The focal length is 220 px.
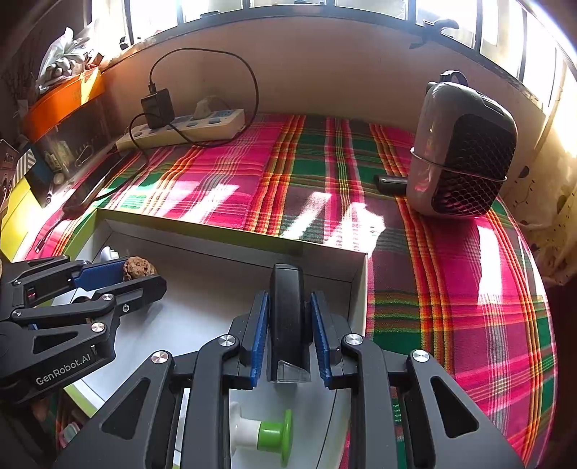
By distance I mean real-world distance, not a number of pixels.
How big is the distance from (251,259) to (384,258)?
10.2cm

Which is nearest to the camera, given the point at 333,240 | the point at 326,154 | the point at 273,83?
the point at 333,240

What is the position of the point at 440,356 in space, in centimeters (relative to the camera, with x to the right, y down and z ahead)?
(10.5, 7.8, 10.9)

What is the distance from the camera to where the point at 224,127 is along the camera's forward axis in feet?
0.92

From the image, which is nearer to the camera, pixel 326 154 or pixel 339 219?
pixel 339 219

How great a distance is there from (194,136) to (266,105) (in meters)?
0.15

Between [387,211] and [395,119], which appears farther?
[395,119]

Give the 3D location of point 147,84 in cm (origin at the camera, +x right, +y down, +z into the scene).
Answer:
(-30.6, -34.6, 32.0)

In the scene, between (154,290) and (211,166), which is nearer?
(154,290)

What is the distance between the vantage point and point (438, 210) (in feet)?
0.56

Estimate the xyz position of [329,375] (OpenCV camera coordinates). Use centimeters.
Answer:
(1.4, 4.4, 6.3)

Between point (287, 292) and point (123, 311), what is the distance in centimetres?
9.7

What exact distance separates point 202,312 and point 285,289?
0.06 m

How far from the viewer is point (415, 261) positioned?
6.26 inches

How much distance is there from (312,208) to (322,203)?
0.040 ft

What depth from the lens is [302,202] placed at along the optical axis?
20.2 centimetres

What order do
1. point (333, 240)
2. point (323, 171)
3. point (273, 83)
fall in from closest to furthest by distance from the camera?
point (333, 240)
point (323, 171)
point (273, 83)

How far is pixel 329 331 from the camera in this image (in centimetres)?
8.0

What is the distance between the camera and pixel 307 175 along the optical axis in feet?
0.76

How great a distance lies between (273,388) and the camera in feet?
0.35

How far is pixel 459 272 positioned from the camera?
15.0 cm

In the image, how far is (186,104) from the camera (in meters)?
0.36

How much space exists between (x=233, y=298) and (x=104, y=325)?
8.6 centimetres
